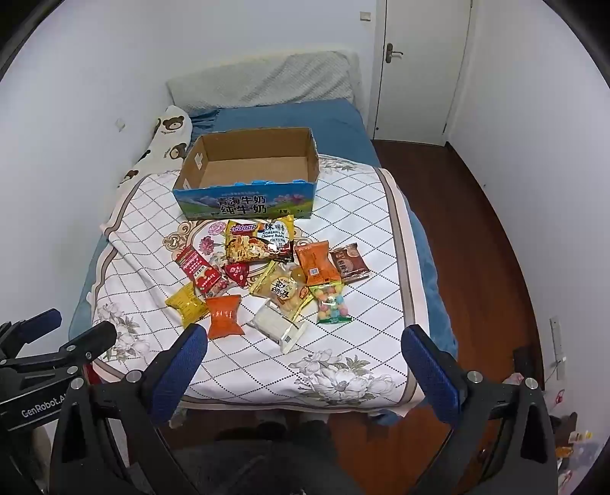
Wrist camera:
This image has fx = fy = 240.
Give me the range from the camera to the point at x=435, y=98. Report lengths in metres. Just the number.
1.51
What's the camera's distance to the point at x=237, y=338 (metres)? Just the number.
0.46
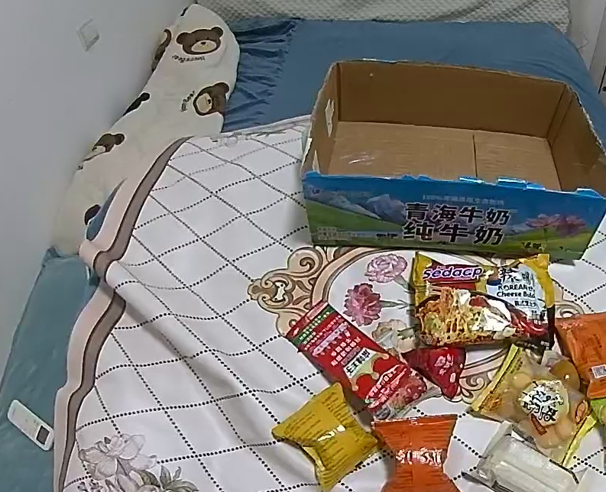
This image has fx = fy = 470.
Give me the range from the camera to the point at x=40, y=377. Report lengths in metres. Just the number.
0.87
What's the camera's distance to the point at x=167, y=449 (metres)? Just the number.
0.45
